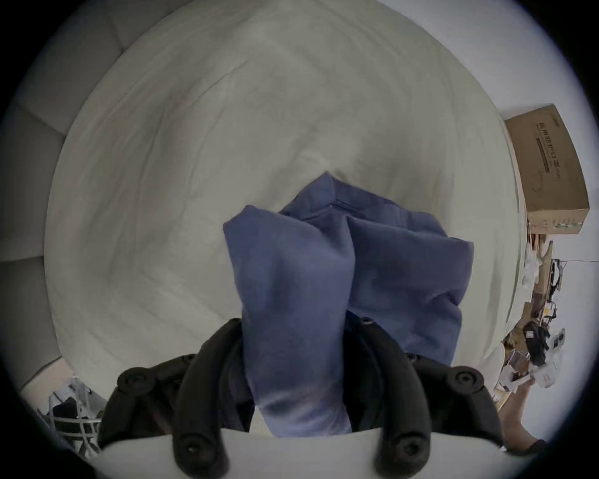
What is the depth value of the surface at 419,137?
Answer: 15.9 centimetres
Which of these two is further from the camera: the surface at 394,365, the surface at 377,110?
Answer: the surface at 377,110
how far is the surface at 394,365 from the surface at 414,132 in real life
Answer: 22.6 centimetres
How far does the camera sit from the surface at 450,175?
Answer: 17.2 centimetres
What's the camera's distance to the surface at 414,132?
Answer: 15.7 centimetres
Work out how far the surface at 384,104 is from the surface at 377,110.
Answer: 1.8 centimetres
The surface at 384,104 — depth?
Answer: 14.8 centimetres
